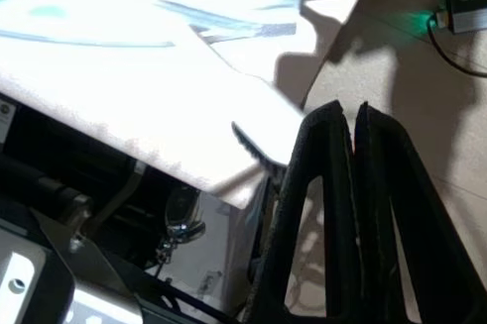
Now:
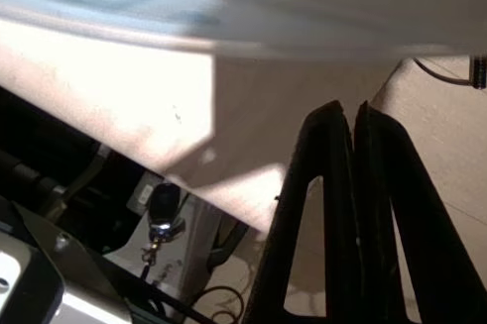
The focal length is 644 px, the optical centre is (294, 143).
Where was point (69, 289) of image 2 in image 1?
[81, 287]
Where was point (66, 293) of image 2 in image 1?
[78, 290]
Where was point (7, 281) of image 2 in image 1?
[23, 282]
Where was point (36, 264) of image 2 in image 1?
[50, 264]
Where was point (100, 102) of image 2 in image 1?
[66, 89]
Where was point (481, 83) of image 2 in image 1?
out of view
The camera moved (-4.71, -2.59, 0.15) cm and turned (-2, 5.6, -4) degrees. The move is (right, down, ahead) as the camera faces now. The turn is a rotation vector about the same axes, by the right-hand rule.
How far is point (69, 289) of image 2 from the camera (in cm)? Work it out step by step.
In image 1: (81, 287)
Lens distortion: small
Corrected for the turn = (81, 287) rotated by (2, -5.6, 4) degrees = (1, 251)
Disparity in x = 1 − 69 = -68 px
Pixels from centre = 1 − 294 = -293 px
Depth = (focal length × move right − pixels from centre × move ahead) ÷ disparity = (644 × (-4.71) − (-293) × 0.15) ÷ (-68) = (-3033.24 − (-43.95)) ÷ (-68) = -2989.29 ÷ (-68) = 44.0 cm
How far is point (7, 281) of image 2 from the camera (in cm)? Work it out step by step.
In image 1: (23, 282)
Lens distortion: small
Corrected for the turn = (23, 282) rotated by (2, -5.6, 4) degrees = (-61, 243)
Disparity in x = -61 − 7 = -68 px
Pixels from centre = -61 − 294 = -355 px
Depth = (focal length × move right − pixels from centre × move ahead) ÷ disparity = (644 × (-4.71) − (-355) × 0.15) ÷ (-68) = (-3033.24 − (-53.25)) ÷ (-68) = -2979.99 ÷ (-68) = 43.8 cm
